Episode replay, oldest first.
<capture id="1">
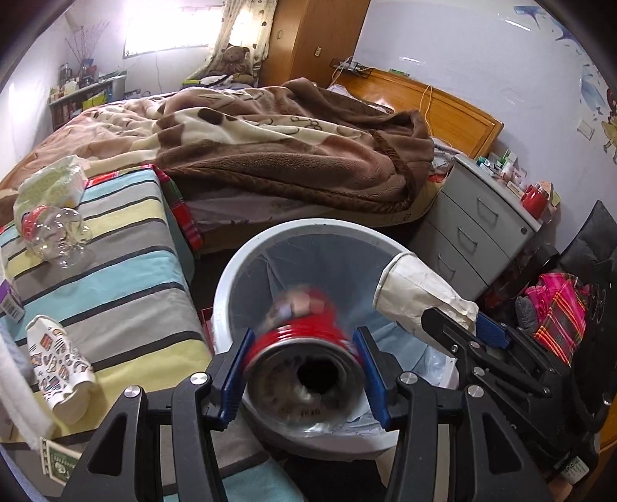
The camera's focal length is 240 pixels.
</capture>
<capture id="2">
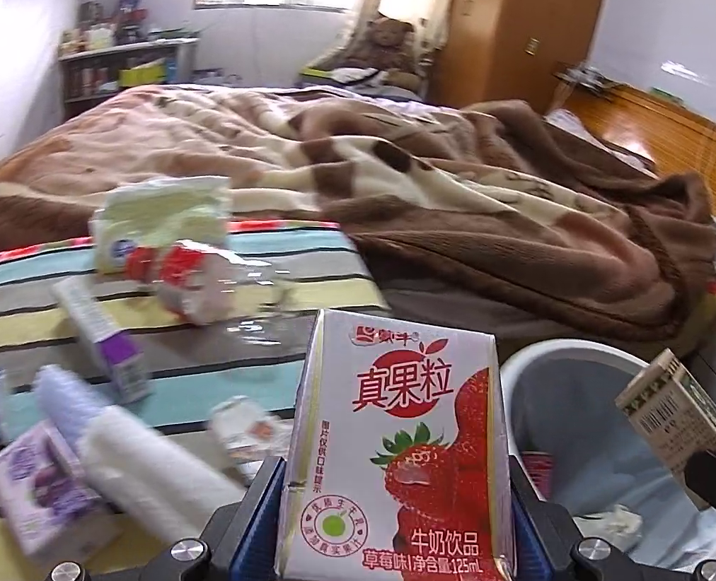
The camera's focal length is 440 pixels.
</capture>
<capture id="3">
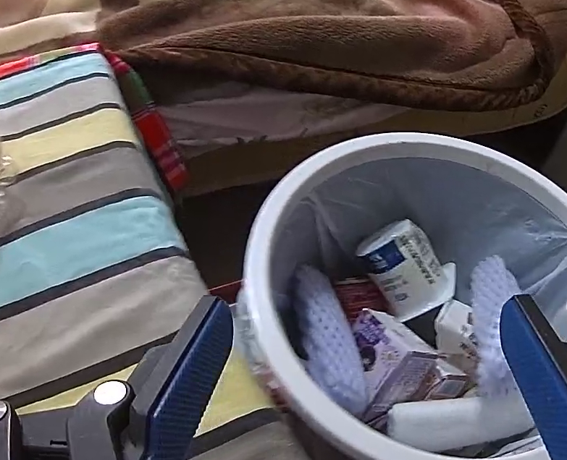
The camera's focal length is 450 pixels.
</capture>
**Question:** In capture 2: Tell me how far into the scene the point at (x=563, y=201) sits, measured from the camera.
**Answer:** around 35.0 inches

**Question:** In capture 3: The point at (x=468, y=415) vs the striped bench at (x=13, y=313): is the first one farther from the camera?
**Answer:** yep

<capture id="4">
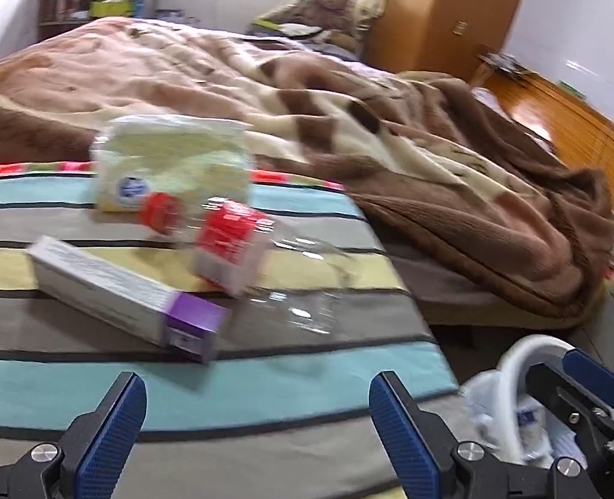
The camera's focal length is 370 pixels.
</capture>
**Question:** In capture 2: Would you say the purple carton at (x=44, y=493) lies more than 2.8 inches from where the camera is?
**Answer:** yep

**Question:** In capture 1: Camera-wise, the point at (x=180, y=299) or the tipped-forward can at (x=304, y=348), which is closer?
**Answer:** the tipped-forward can at (x=304, y=348)

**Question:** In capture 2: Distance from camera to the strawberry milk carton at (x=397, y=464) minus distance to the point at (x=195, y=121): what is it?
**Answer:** around -38.1 inches

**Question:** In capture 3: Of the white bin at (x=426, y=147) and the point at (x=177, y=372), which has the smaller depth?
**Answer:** the point at (x=177, y=372)

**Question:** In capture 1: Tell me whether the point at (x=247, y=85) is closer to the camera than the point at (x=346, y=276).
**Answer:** nope

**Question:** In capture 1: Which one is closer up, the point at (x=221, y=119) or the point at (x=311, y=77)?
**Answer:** the point at (x=221, y=119)

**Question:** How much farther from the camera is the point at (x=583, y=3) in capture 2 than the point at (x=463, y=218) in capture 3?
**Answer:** 50.8 inches

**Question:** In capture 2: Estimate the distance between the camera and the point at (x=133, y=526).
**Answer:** around 7.3 inches

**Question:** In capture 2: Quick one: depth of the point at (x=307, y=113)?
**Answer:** around 37.3 inches

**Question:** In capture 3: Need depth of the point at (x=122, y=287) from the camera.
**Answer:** around 8.8 inches

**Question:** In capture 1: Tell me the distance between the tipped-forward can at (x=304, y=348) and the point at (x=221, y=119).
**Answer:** around 26.6 inches

